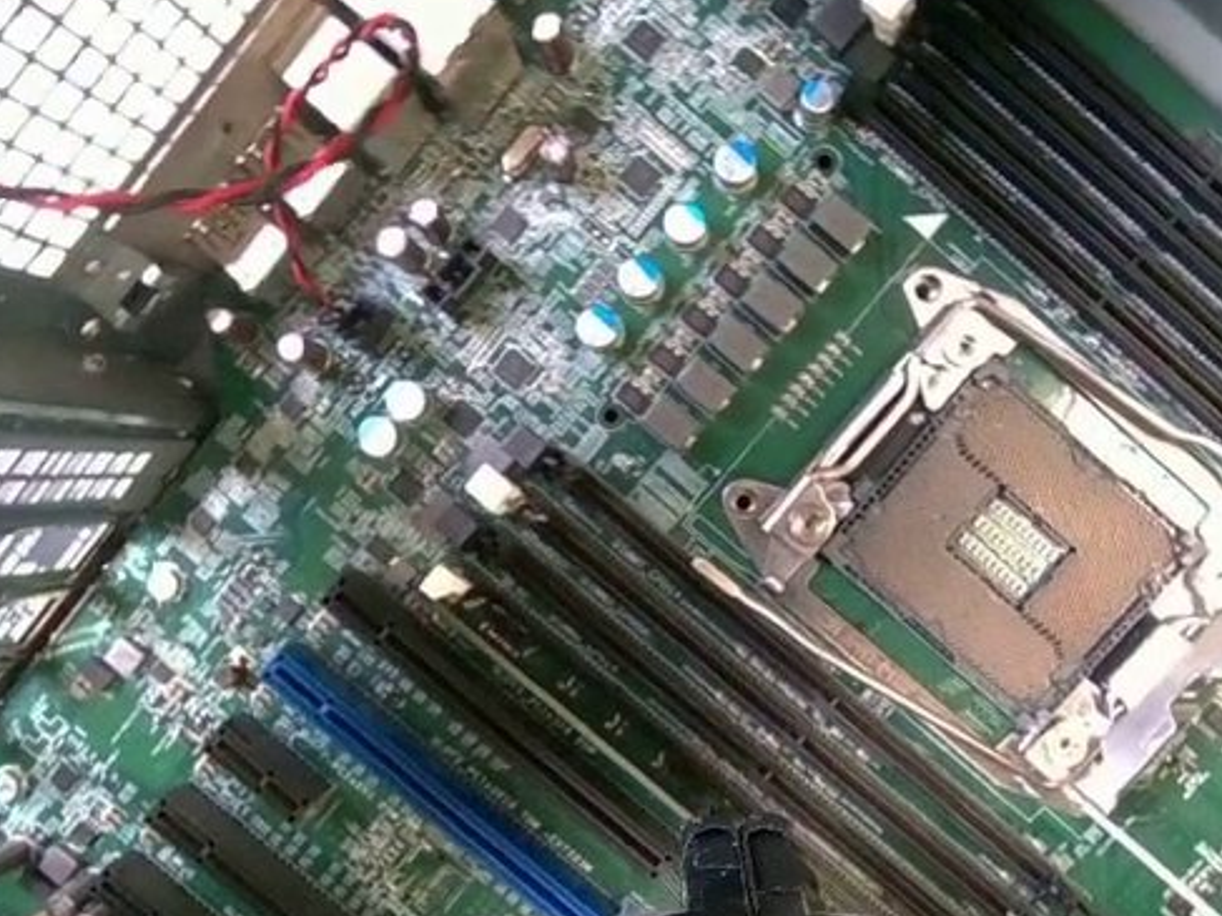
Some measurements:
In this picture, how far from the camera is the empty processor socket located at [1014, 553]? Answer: Estimated at 203mm.
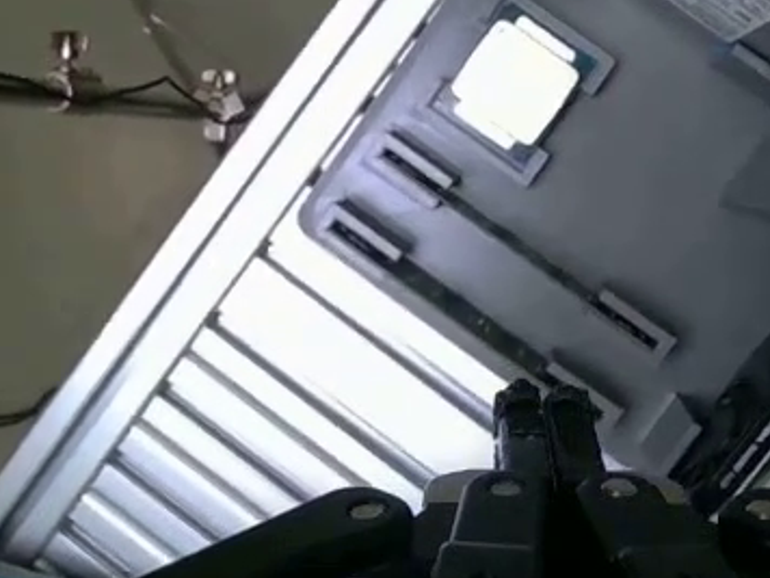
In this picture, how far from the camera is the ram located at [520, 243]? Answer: Estimated at 357mm.
